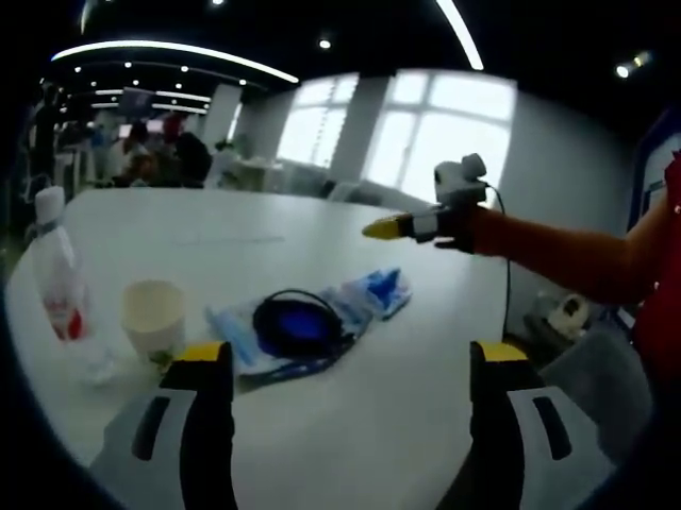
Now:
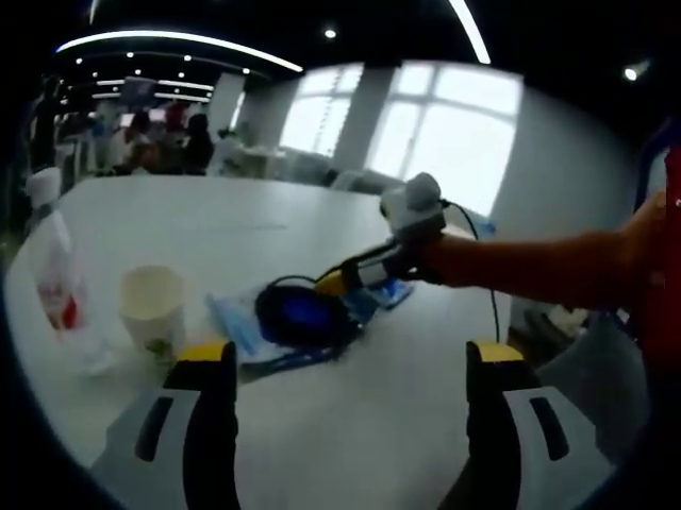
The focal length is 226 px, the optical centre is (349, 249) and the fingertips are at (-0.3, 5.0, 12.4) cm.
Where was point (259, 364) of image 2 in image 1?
[256, 375]
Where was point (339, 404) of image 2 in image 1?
[336, 412]
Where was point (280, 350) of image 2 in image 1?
[277, 361]
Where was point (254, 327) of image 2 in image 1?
[252, 340]
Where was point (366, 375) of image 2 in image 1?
[362, 385]
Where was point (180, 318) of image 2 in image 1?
[181, 331]
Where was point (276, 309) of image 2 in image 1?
[273, 322]
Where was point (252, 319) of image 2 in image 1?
[250, 332]
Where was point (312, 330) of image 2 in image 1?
[308, 342]
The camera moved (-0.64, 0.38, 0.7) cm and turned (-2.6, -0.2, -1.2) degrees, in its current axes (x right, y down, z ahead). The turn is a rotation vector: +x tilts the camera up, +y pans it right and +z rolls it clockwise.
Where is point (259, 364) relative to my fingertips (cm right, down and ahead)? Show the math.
Same point in image 1: (256, 375)
Lens distortion: too large to triangulate
Estimated depth ≈ 17.9 cm
Right of the camera ≈ -8.5 cm
Down from the camera ≈ 10.8 cm
From the fingertips = (right, down, depth) - fingertips = (-8.5, 10.8, 17.9) - (-0.3, 5.0, 12.4) = (-8.2, 5.8, 5.5) cm
Between the fingers? no
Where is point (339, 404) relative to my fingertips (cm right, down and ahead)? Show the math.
Same point in image 1: (336, 412)
Lens distortion: too large to triangulate
Estimated depth ≈ 18.0 cm
Right of the camera ≈ -0.9 cm
Down from the camera ≈ 14.9 cm
From the fingertips = (right, down, depth) - fingertips = (-0.9, 14.9, 18.0) - (-0.3, 5.0, 12.4) = (-0.6, 9.9, 5.6) cm
Between the fingers? no
